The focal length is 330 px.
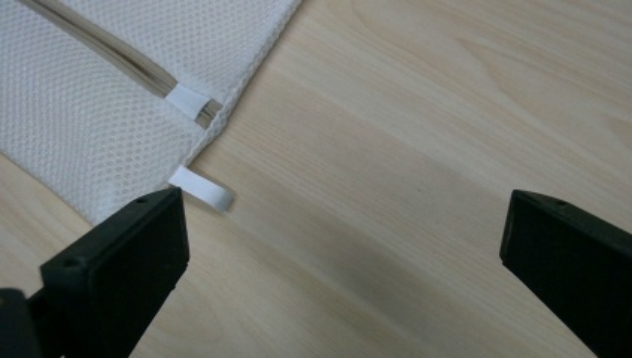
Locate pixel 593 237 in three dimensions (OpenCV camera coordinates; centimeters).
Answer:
(5.6, 1.2, 6.4)

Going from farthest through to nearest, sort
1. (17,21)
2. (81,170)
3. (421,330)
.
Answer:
(17,21)
(81,170)
(421,330)

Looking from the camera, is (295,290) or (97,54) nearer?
(295,290)

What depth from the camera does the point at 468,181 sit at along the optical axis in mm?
164

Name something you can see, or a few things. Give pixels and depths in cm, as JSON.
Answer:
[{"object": "bag", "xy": [90, 112], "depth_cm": 18.2}]

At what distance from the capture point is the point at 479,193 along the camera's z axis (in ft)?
0.53

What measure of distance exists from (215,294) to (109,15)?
0.579 ft

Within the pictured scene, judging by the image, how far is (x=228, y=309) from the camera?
15.5 centimetres

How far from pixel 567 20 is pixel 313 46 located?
0.14 m

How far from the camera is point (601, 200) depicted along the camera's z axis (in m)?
0.16

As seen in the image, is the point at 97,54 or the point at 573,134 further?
the point at 97,54

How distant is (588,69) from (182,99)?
0.731 ft

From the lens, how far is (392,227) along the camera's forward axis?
0.16m

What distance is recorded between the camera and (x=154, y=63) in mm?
186

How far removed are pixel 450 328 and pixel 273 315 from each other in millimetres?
83

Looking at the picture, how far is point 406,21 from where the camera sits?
0.19m

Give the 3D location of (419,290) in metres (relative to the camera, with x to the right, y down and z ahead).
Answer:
(0.049, 0.053, 0.153)

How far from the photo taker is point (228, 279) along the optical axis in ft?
0.52
